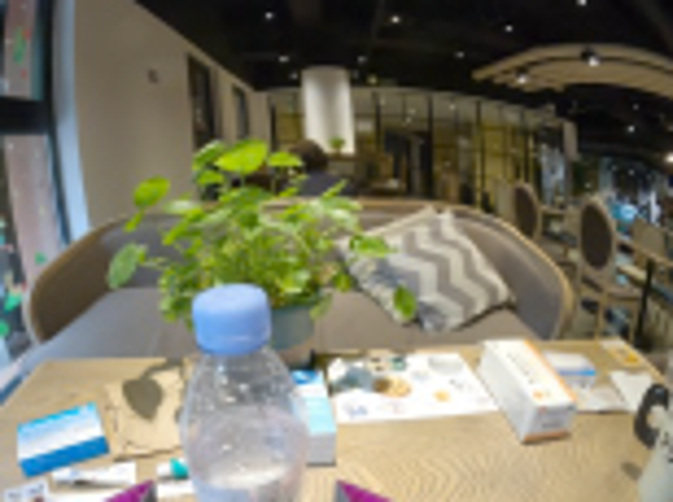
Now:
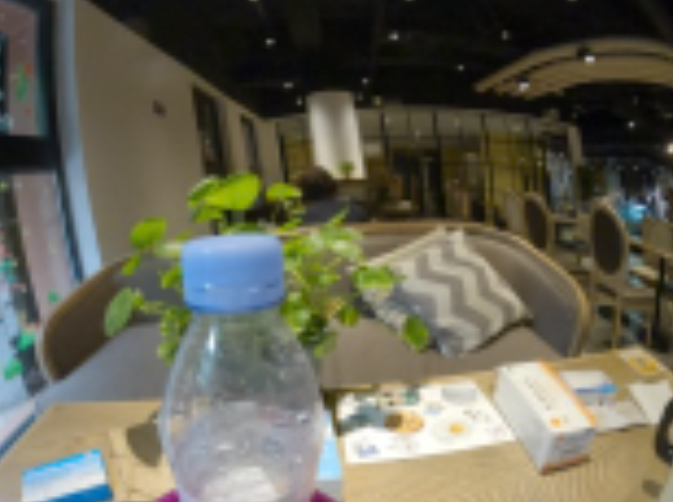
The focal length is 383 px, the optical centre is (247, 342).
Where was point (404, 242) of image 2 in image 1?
[392, 218]
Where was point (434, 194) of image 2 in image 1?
[423, 175]
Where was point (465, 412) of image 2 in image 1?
[450, 381]
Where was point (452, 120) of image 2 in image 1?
[447, 104]
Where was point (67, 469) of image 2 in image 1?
[63, 422]
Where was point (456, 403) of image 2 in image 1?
[442, 373]
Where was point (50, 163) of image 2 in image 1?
[42, 126]
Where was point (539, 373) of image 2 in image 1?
[523, 350]
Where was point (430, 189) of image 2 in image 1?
[419, 170]
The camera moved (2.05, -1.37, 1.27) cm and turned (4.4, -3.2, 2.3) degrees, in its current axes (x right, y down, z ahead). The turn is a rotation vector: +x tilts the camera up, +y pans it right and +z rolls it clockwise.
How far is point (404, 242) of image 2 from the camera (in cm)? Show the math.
In image 1: (392, 218)
Lens distortion: too large to triangulate
Estimated depth ≈ 131.1 cm
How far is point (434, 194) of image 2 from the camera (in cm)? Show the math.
In image 1: (423, 175)
Lens distortion: too large to triangulate
Estimated depth ≈ 538.9 cm
